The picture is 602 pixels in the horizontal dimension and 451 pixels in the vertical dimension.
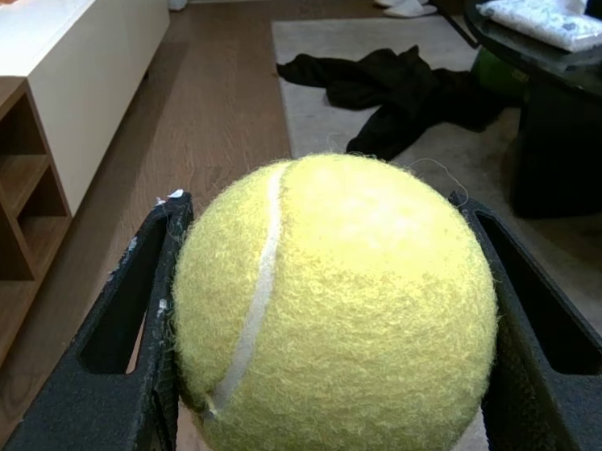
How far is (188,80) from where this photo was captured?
5.736 feet

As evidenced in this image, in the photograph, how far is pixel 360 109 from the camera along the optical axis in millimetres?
1594

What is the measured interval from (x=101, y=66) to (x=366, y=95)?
2.507ft

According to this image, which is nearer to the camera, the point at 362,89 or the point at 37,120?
the point at 37,120

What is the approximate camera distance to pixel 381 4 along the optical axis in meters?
2.36

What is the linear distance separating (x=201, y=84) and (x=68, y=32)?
29.14 inches

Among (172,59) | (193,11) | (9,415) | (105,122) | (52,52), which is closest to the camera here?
(9,415)

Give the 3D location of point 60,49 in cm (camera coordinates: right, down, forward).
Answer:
(-44.3, -32.2, 95.1)

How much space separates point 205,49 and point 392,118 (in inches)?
33.36

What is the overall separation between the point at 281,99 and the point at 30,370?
1.09 meters

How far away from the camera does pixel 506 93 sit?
5.191 feet

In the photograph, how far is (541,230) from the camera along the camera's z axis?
1.17 meters

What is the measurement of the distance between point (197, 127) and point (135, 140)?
177 millimetres

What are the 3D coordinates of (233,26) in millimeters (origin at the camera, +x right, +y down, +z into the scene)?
(-281, -802, 2138)

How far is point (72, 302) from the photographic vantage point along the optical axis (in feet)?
3.26

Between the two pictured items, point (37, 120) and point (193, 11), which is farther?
point (193, 11)

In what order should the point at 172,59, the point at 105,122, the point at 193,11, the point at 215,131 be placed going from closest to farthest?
the point at 105,122, the point at 215,131, the point at 172,59, the point at 193,11

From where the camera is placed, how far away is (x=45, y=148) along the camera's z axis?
35.24 inches

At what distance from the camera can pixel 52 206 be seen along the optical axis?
3.192ft

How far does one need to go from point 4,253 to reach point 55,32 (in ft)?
1.41

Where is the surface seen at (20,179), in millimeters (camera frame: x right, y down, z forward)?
(-465, -76, 849)

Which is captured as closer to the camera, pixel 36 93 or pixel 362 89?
pixel 36 93

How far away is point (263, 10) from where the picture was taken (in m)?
2.30
